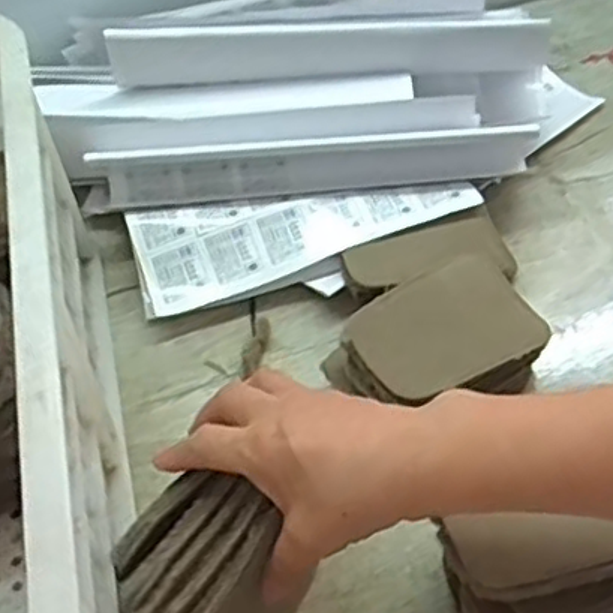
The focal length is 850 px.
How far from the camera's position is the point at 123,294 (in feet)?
2.192

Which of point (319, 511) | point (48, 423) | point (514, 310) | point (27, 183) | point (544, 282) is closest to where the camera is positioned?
point (48, 423)

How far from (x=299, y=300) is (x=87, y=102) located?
0.742 ft

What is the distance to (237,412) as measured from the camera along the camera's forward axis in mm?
452

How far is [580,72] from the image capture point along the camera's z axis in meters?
0.779

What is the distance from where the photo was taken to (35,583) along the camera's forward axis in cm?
31.2

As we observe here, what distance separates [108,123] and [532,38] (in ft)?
1.096

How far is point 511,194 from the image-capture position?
2.261 ft

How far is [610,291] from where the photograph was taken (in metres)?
0.622

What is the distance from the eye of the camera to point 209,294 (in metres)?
0.631

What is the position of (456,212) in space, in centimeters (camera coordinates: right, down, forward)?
(11.2, -7.1, 63.0)

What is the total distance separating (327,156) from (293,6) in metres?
0.132

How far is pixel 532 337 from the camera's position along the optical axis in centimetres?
54.4

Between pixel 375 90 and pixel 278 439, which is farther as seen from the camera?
pixel 375 90

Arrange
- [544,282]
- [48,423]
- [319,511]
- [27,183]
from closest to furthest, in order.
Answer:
[48,423] < [319,511] < [27,183] < [544,282]

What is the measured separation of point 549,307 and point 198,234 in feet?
0.869

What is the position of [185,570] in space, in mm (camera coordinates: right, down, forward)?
(-58, 127, 436)

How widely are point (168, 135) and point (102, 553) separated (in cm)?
33.7

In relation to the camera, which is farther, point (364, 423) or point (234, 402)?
point (234, 402)

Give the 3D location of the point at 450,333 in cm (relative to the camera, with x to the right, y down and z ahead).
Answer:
(9.3, 1.7, 54.6)

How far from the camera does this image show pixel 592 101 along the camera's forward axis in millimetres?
748

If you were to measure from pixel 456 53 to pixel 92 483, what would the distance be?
418mm

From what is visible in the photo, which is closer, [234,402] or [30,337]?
[30,337]
